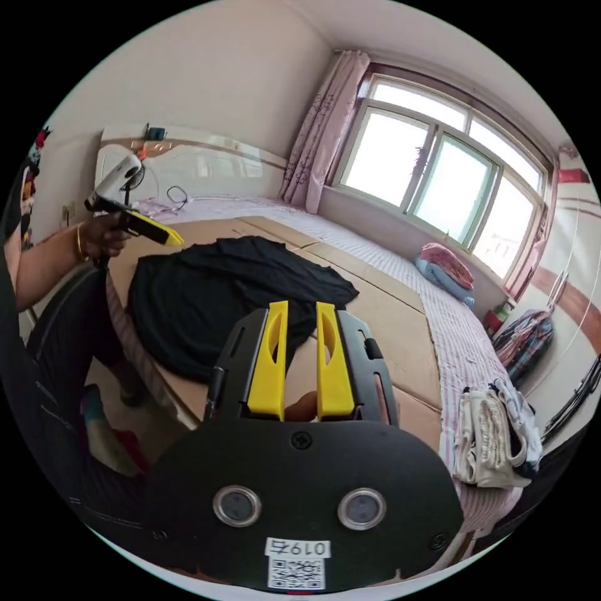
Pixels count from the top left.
The camera is separated from pixel <439, 282> by 1.64 m.
As the crow flies, pixel <205, 173> to pixel <435, 265> is 2.71 m.
The estimated depth of pixel <194, 393> from the camera is 0.25 m.
From where the picture was taken, pixel <426, 195> is about 2.01 m away.
